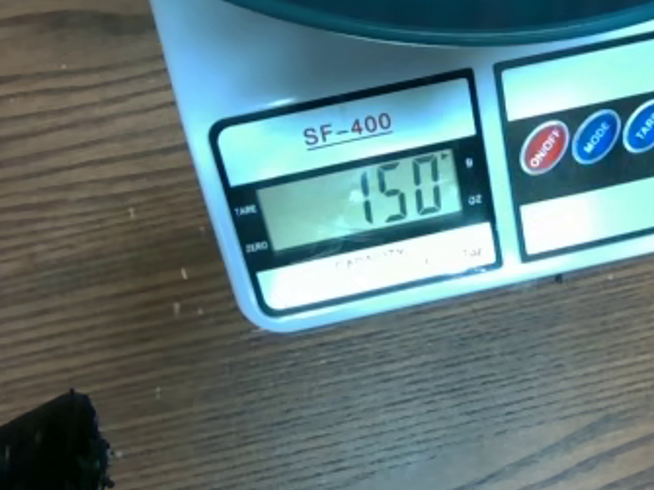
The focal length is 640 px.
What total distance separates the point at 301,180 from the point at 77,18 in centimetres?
7.7

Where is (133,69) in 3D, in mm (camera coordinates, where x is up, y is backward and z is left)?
(49, -183, 53)

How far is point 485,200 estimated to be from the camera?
6.69 inches

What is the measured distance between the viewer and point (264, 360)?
0.665ft

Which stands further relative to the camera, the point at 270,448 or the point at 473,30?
the point at 270,448

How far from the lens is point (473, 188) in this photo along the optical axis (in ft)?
0.554

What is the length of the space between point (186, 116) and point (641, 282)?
0.473ft

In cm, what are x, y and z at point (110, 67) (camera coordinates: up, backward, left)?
(5.0, -18.3, 5.9)

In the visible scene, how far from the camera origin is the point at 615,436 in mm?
204

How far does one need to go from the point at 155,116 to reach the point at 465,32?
126 millimetres

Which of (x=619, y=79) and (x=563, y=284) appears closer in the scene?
(x=619, y=79)

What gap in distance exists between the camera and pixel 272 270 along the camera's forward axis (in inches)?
7.04

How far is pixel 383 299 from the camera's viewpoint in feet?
0.595

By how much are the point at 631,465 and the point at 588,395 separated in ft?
0.104

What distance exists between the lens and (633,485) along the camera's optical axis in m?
0.208

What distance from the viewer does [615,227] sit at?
6.76 inches

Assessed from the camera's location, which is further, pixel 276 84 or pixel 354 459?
pixel 354 459

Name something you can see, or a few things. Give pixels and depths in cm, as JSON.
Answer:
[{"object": "scale", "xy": [645, 217], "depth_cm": 17.0}, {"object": "display", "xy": [410, 198], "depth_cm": 17.0}]
